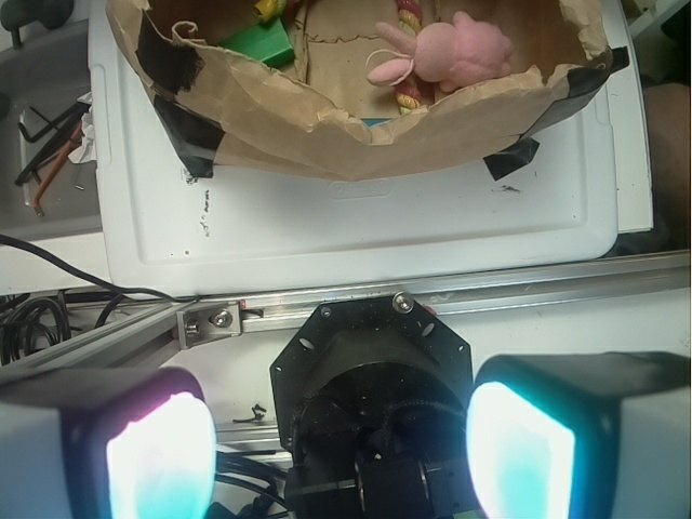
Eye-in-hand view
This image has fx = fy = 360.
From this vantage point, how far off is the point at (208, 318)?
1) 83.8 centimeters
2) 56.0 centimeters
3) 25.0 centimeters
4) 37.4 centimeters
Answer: 3) 25.0 centimeters
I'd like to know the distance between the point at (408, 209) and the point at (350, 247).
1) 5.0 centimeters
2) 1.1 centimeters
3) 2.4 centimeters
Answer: 1) 5.0 centimeters
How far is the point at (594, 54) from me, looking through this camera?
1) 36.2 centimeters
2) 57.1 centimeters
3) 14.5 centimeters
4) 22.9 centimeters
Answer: 3) 14.5 centimeters
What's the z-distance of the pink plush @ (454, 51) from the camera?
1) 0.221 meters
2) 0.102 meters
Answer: 1) 0.221 meters
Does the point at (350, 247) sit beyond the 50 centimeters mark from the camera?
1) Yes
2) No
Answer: 2) No
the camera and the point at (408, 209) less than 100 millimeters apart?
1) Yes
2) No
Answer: 2) No
